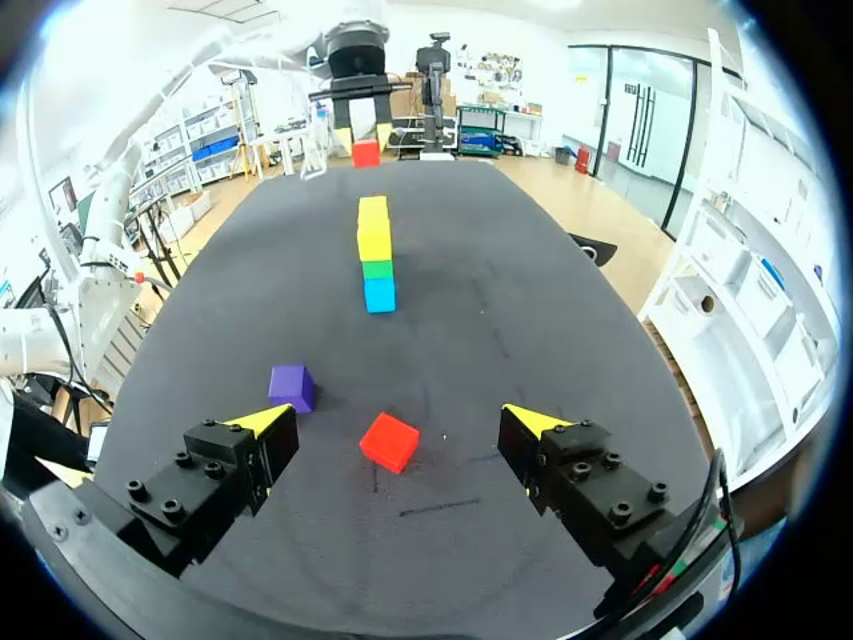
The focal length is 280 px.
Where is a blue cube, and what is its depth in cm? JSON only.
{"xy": [380, 299], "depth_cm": 29.1}
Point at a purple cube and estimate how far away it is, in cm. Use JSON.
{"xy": [291, 386], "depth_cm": 20.2}
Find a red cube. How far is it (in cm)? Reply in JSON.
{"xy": [389, 443], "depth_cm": 17.2}
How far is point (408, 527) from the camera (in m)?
0.15
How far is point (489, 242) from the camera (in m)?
0.40
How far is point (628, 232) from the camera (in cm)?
208.4
